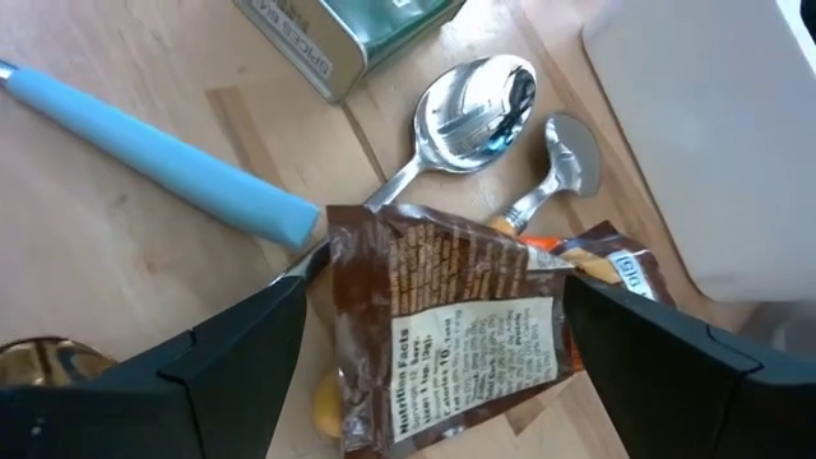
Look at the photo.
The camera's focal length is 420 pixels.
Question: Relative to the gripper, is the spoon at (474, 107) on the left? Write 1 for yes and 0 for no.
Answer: 0

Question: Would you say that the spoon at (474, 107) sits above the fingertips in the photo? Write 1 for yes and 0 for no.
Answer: 1

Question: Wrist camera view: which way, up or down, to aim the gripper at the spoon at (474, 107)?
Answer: up

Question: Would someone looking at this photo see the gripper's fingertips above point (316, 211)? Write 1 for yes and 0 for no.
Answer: 0

